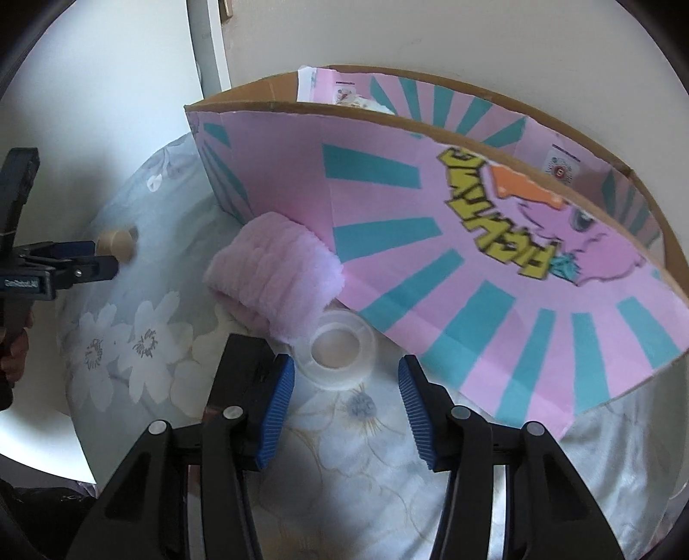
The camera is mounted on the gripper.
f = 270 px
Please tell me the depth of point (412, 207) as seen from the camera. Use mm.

It's 78mm away.

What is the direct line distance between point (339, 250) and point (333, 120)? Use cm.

5.9cm or so.

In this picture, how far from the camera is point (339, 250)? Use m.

Close to 0.120m.

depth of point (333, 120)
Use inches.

It's 3.0in away.

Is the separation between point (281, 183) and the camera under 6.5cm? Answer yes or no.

no

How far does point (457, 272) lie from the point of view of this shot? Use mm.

81mm or so.

